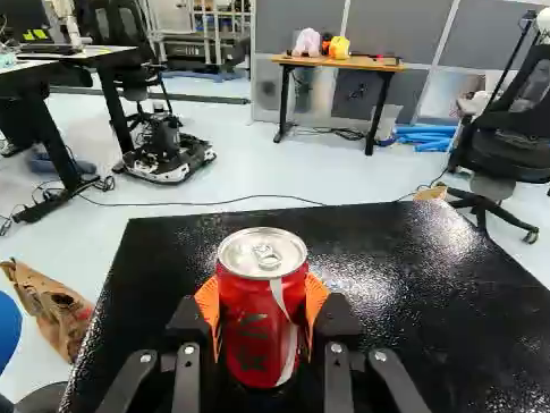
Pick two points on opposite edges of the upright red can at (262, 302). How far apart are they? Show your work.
Physical size ≈ 11.2 cm
Endpoints: (262, 227), (262, 387)
Size in the image = 387 - 227 = 160 px
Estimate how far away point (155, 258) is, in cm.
31.2
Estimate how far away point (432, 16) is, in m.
2.196
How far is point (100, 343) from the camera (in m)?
0.232
